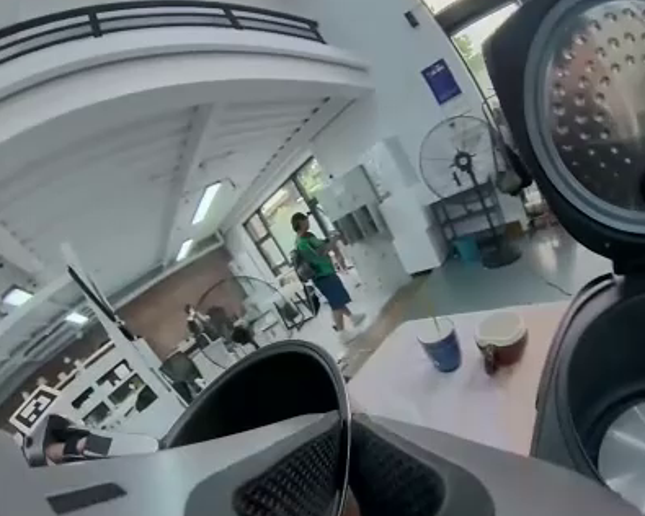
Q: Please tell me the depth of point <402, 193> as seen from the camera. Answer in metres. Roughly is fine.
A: 2.76 m
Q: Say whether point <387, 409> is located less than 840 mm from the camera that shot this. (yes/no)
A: yes
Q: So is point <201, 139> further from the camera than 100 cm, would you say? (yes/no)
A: yes
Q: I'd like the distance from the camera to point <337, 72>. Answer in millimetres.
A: 2422 mm
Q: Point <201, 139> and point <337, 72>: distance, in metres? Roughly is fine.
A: 1.55 m
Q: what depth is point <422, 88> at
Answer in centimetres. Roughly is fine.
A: 250 cm
